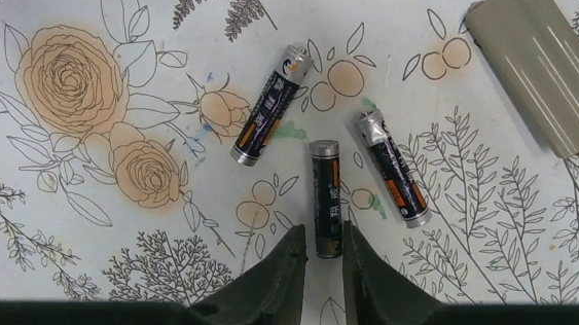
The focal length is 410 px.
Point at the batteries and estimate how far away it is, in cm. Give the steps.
Location: (327, 193)
Opposite edges: (324, 140), (330, 258)
Size in the image = sqrt((330 - 324)**2 + (258 - 140)**2) = 118 px
Real size ~ 4.4 cm
Distance from the camera = focal length * real size / size in the image = 410 * 4.4 / 118 = 15.3 cm
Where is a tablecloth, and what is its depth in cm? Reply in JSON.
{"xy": [493, 269], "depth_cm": 15.2}
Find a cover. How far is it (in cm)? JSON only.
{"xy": [543, 59], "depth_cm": 12.5}
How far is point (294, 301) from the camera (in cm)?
11.9
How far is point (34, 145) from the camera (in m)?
0.152
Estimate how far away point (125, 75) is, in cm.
14.1
